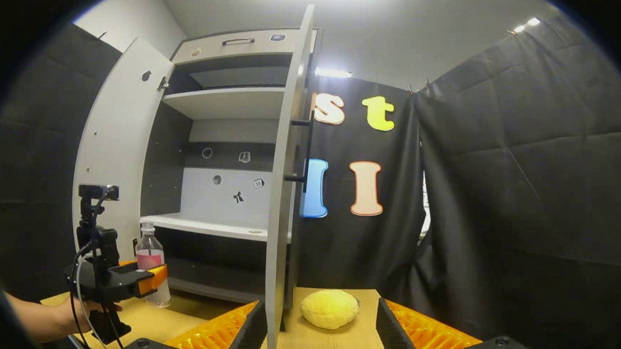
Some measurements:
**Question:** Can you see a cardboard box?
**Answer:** No.

**Question:** Locate a bottle and estimate the distance from the camera (centimetres).
**Answer:** (152, 264), 29.4 centimetres

